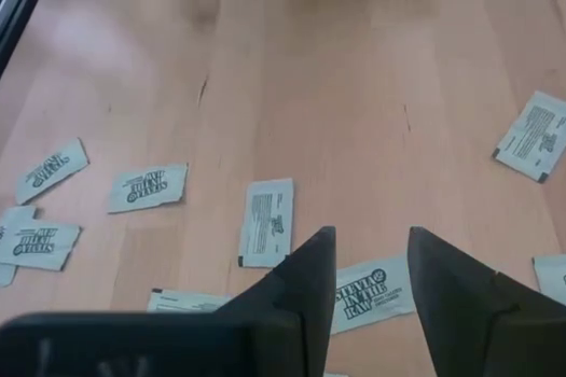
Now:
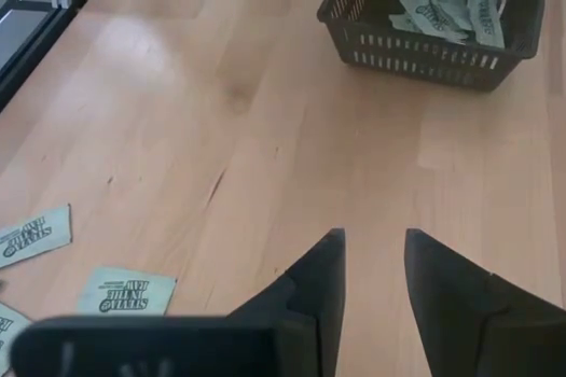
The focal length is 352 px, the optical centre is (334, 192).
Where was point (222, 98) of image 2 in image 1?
[191, 26]
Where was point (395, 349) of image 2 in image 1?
[383, 159]
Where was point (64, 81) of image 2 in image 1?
[44, 51]
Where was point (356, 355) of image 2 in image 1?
[352, 172]
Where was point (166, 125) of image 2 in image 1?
[147, 58]
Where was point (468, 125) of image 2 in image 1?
out of view
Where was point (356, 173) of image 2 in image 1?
[321, 48]
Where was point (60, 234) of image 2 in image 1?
[78, 159]
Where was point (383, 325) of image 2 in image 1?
[370, 146]
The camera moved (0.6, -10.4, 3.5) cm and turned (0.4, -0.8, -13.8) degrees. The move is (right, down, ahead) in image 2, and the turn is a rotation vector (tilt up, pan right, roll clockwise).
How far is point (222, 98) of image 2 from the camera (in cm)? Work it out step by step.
Same point in image 1: (191, 26)
Lens distortion: small
Without the rotation = (191, 26) rotated by (-0.4, 0.8, 13.8) degrees = (240, 1)
Disparity in y = 1 - 98 = -97 px
Pixels from centre = 1 - 192 = -191 px
Depth = (focal length × move down - pixels from centre × move ahead) / disparity = (352 × (-10.4) - (-191) × 3.5) / (-97) = (-3660.8 - (-668.5)) / (-97) = -2992.3 / (-97) = 30.8 cm
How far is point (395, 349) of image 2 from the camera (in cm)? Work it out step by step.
Same point in image 1: (383, 159)
Lens distortion: small
Without the rotation = (383, 159) rotated by (-0.4, 0.8, 13.8) degrees = (394, 175)
Disparity in y = 175 - 349 = -174 px
Pixels from centre = 175 - 192 = -17 px
Depth = (focal length × move down - pixels from centre × move ahead) / disparity = (352 × (-10.4) - (-17) × 3.5) / (-174) = (-3660.8 - (-59.5)) / (-174) = -3601.3 / (-174) = 20.7 cm
